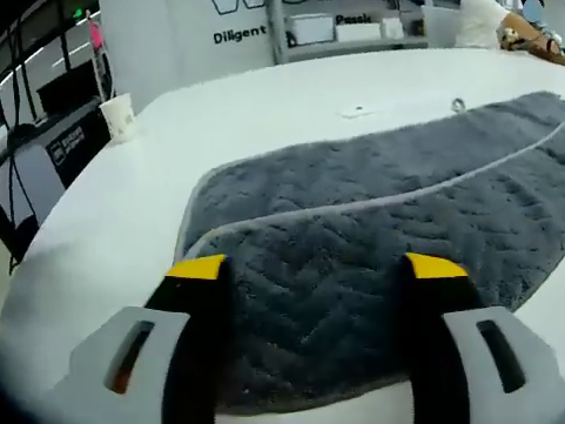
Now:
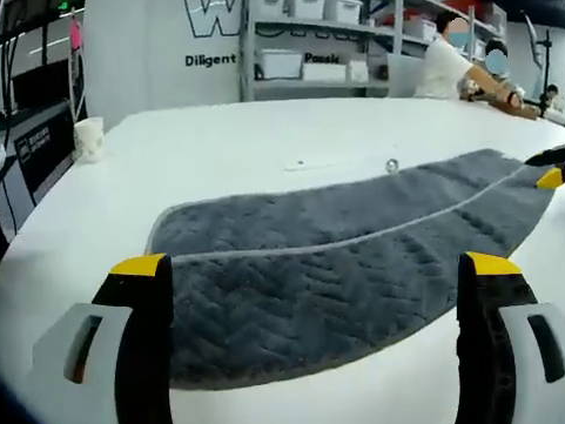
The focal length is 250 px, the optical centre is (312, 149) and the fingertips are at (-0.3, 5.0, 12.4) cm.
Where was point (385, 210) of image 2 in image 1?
[470, 149]
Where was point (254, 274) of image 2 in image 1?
[332, 238]
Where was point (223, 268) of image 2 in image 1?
[288, 235]
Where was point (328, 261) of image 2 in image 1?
[423, 211]
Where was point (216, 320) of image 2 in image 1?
[286, 311]
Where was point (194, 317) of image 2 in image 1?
[253, 311]
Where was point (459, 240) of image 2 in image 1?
[554, 178]
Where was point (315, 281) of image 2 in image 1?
[414, 238]
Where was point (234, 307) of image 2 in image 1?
[311, 289]
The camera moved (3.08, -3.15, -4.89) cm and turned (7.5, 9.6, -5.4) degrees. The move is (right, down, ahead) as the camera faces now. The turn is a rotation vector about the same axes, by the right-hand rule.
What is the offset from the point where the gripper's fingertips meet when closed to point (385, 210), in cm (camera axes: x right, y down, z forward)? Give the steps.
Match in image 1: (470, 149)
Lens distortion: too large to triangulate
Depth ≈ 28.8 cm
Right of the camera ≈ 8.9 cm
Down from the camera ≈ 7.5 cm
Offset = (right, down, depth) - fingertips = (8.9, 7.5, 28.8) - (-0.3, 5.0, 12.4) = (9.2, 2.5, 16.4) cm
Between the fingers? no
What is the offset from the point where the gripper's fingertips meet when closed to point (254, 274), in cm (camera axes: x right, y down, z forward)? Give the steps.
Match in image 1: (332, 238)
Lens distortion: too large to triangulate
Depth ≈ 18.7 cm
Right of the camera ≈ -4.9 cm
Down from the camera ≈ 10.5 cm
Offset = (right, down, depth) - fingertips = (-4.9, 10.5, 18.7) - (-0.3, 5.0, 12.4) = (-4.6, 5.5, 6.3) cm
Between the fingers? no
